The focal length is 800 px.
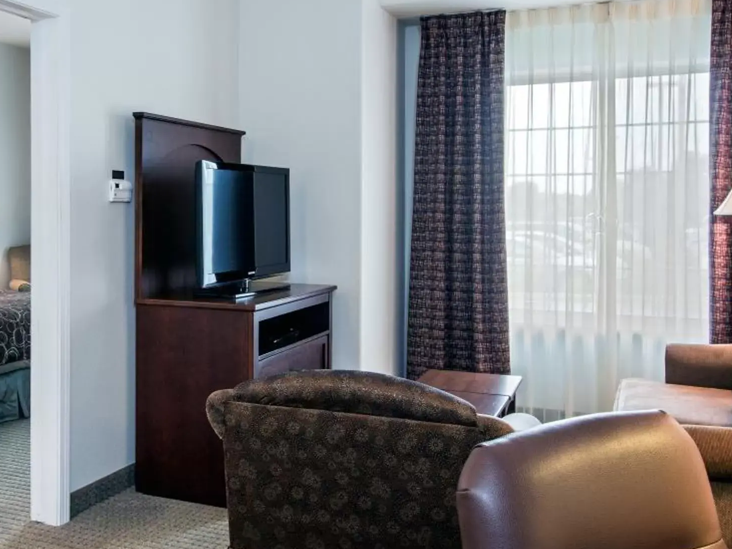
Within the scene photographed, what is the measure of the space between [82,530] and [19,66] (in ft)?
17.0

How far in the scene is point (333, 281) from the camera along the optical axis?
445 centimetres

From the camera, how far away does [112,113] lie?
3.48 meters

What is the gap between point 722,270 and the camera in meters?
4.46

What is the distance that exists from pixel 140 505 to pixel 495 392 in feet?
5.35

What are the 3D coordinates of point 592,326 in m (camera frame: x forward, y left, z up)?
(4.76, -1.27, -0.29)

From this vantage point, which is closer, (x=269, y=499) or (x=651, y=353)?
(x=269, y=499)

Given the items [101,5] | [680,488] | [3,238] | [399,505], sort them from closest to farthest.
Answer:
[680,488] → [399,505] → [101,5] → [3,238]

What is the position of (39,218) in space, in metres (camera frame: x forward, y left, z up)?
(3.18, 1.34, 0.23)

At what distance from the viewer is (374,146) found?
4.56 meters

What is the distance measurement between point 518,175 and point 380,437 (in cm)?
312

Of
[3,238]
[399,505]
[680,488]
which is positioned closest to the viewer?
[680,488]

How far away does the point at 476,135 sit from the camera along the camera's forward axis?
4.81m

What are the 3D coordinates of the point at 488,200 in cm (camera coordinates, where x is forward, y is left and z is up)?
(484, -71, 44)

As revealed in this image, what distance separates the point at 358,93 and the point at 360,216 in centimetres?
67

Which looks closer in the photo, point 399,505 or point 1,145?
point 399,505

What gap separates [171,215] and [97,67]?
760mm

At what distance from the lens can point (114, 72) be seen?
3.49 m

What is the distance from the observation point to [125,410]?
364 centimetres

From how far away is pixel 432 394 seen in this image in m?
1.99

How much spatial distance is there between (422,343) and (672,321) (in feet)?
4.58

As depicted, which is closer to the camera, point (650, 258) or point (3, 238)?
point (650, 258)

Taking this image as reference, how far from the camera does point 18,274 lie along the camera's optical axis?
666 centimetres
